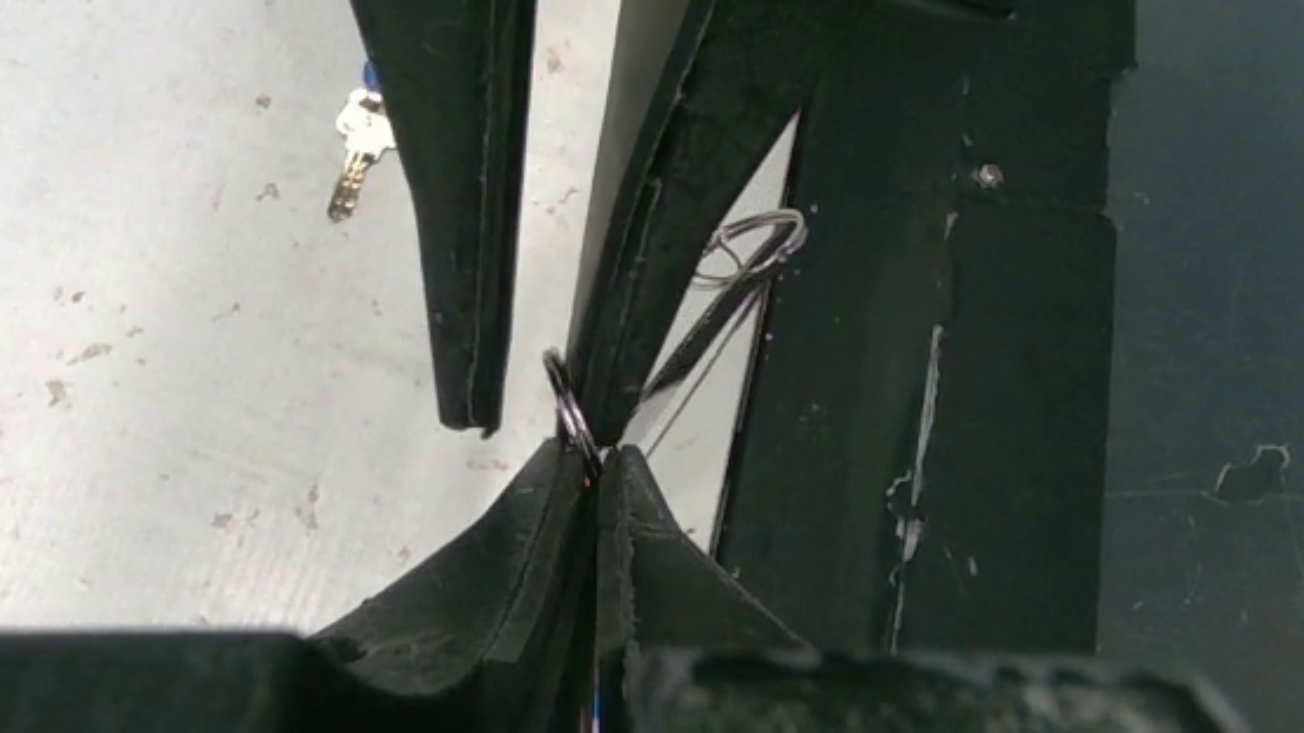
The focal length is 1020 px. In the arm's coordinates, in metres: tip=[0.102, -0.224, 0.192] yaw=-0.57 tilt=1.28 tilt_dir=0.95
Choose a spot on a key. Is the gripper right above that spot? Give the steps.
Key: at (363, 135)
Where the gripper would land: (596, 461)
Error right in the picture: about -0.064 m
Error up in the picture: about 0.169 m
Picture right, in the arm's axes = (cos(yaw), sin(yaw)) = (cos(-0.57), sin(-0.57)) = (0.842, -0.540)
Picture up, in the arm's axes = (-sin(yaw), cos(yaw)) = (0.540, 0.842)
Move = error right * picture right + error up * picture up = -0.064 * (0.842, -0.540) + 0.169 * (0.540, 0.842) = (0.037, 0.177) m
Target = tip + move = (0.102, -0.224) + (0.037, 0.177) = (0.139, -0.047) m
Distance to move = sqrt(0.037^2 + 0.177^2) = 0.181 m
Lined up (within 0.02 m)? 0.181 >= 0.02, so no
